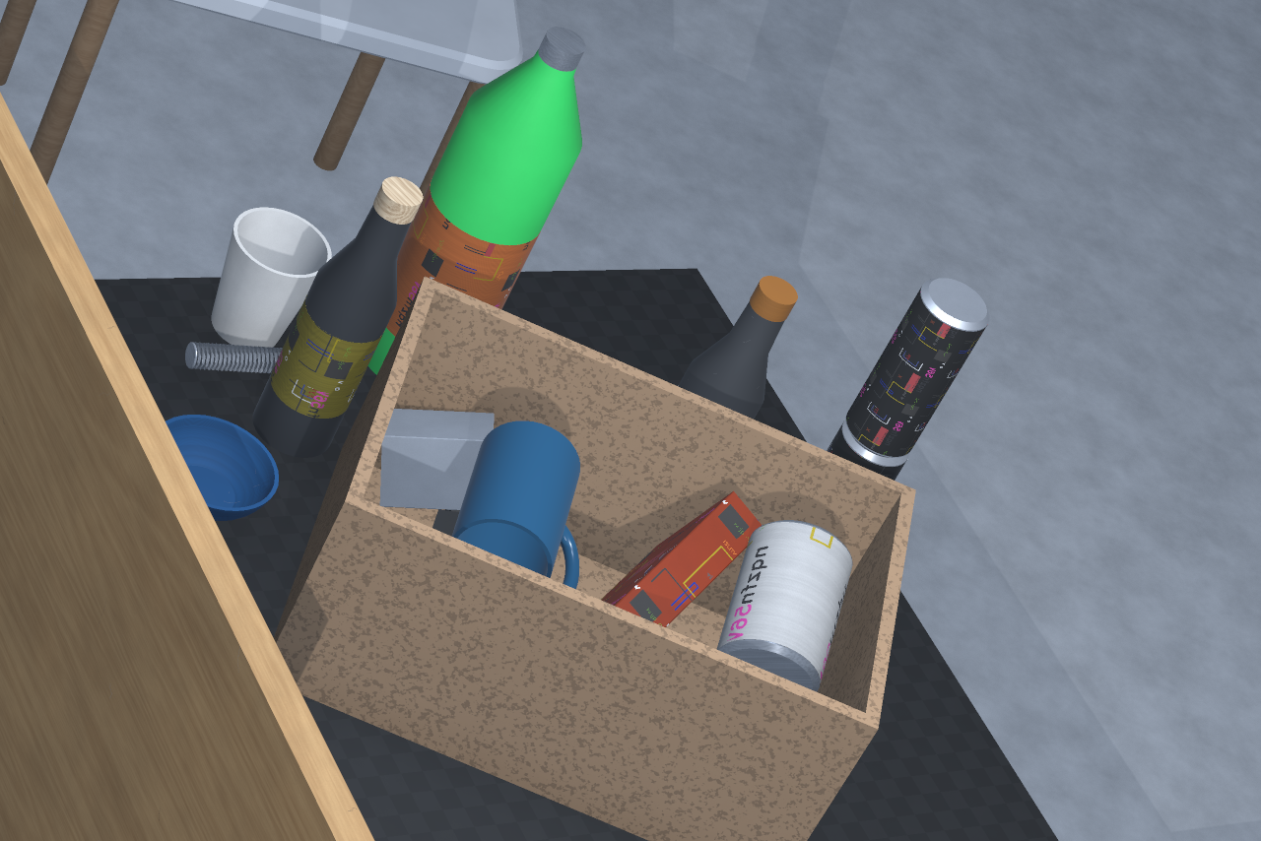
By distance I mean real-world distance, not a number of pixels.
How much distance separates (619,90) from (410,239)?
1839 millimetres

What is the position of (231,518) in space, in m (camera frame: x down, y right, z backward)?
(0.068, -0.275, -2.629)

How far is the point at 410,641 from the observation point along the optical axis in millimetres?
2517

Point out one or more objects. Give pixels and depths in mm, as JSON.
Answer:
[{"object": "mug", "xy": [523, 498], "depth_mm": 2530}, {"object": "block", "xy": [431, 457], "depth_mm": 2668}]

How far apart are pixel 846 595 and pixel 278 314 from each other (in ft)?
1.509

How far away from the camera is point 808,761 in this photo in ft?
8.286

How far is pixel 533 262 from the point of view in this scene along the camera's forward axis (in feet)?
14.036

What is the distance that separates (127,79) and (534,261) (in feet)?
1.624

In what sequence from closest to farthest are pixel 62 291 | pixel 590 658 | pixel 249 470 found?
pixel 62 291
pixel 590 658
pixel 249 470

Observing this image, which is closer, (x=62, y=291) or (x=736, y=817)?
(x=62, y=291)

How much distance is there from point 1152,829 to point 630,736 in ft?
5.117

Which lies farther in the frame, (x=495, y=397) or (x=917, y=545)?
(x=917, y=545)

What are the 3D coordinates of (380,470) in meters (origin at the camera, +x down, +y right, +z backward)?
(0.036, -0.180, -2.756)

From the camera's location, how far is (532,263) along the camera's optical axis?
427.6 centimetres

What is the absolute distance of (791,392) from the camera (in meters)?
4.291

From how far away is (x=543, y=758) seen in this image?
100.82 inches

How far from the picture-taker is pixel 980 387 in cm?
444.4

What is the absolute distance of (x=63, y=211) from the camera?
401.7 centimetres
